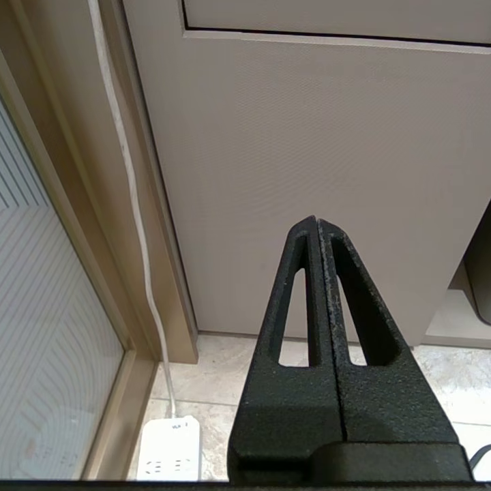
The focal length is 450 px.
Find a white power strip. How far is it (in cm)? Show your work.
Position in the image: (170, 435)
Opposite edges: (140, 448), (200, 448)
Apparent span = 200 - 140 = 60 px
Physical span ≈ 9.6 cm
Distance = focal length * physical span / apparent span = 450 * 9.6 / 60 = 72.0 cm
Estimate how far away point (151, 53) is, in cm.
44.7
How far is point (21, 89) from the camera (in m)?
0.388
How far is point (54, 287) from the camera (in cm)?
50.4
